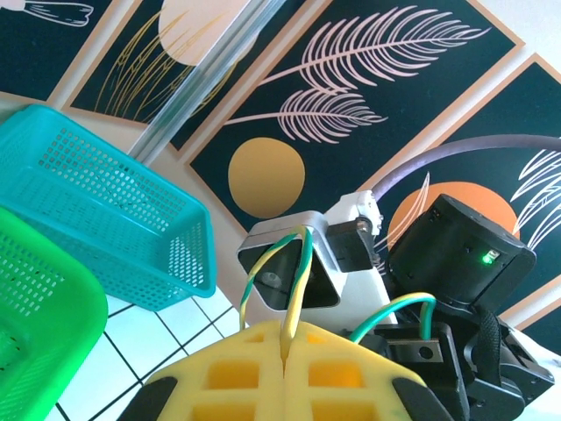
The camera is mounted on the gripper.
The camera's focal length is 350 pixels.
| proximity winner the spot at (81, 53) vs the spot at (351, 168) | The spot at (81, 53). |
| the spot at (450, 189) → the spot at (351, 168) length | 0.190 metres. |
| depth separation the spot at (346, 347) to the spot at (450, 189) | 0.575 metres. |
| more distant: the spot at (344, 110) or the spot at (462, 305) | The spot at (344, 110). |
